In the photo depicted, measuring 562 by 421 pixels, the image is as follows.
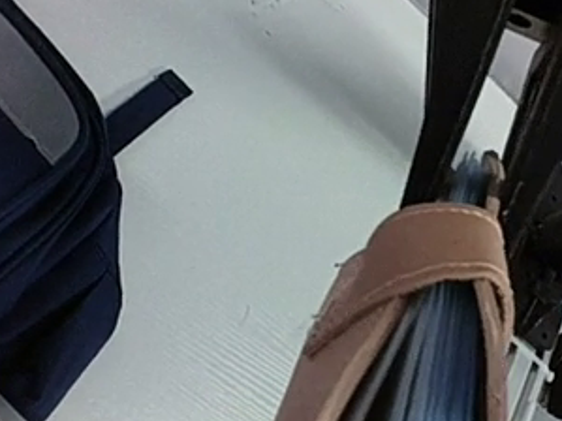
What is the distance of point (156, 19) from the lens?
48.3 centimetres

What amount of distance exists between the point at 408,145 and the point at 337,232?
0.122 meters

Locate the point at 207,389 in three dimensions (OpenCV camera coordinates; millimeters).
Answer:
(-48, 114, 396)

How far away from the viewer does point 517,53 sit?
63.0 centimetres

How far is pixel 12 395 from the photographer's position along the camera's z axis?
0.282 m

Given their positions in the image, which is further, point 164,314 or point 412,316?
point 164,314

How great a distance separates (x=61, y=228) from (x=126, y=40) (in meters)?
0.218

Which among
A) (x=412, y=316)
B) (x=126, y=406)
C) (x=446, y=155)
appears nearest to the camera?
(x=412, y=316)

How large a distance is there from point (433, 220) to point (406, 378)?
1.31 inches

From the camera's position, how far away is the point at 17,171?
0.907 ft

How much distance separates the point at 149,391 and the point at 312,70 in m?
0.298

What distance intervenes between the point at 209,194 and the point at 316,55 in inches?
6.88

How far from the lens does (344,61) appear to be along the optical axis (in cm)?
55.6

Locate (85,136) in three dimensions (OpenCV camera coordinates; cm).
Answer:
(-9.5, -3.5, 30.1)

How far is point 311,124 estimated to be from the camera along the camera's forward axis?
512mm

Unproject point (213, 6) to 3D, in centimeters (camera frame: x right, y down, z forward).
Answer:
(-5.8, -16.8, 51.2)

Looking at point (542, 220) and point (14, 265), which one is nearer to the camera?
point (14, 265)

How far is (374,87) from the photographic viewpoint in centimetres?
56.0

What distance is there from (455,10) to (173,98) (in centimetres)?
34.9

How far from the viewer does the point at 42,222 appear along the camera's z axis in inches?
11.15

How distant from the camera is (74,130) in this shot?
0.297 metres

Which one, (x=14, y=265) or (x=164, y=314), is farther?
(x=164, y=314)

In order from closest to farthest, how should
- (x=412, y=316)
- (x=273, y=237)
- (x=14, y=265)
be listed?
(x=412, y=316) < (x=14, y=265) < (x=273, y=237)
